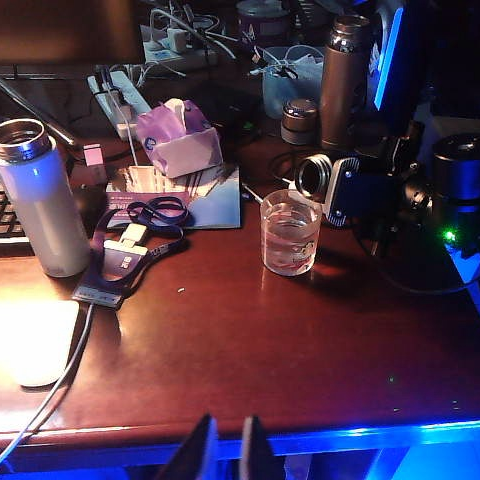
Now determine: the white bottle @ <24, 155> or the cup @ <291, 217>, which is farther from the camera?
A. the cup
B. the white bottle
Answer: A
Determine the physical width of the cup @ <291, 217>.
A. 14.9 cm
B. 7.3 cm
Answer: B
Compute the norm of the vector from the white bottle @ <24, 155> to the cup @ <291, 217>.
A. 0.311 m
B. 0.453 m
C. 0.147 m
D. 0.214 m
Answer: A
